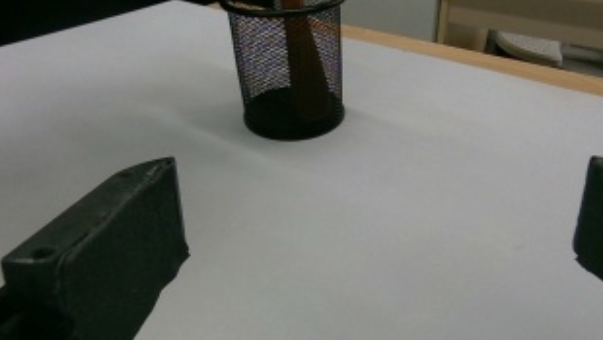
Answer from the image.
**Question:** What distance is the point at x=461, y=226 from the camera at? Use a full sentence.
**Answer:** The camera is separated from the point at x=461, y=226 by 23.7 cm.

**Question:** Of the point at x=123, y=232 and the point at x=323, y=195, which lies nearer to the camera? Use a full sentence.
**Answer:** Depth-wise, of the point at x=123, y=232 and the point at x=323, y=195, the nearer is the point at x=123, y=232.

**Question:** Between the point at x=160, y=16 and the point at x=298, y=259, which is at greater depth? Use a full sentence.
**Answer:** Depth comparison of the point at x=160, y=16 and the point at x=298, y=259: the farther is the point at x=160, y=16.

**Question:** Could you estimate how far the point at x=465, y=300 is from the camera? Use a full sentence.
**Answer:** The z-distance from the camera to the point at x=465, y=300 is 19.8 cm.

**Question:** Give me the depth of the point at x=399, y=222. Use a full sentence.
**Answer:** From the lens, the point at x=399, y=222 is about 24.3 cm away.

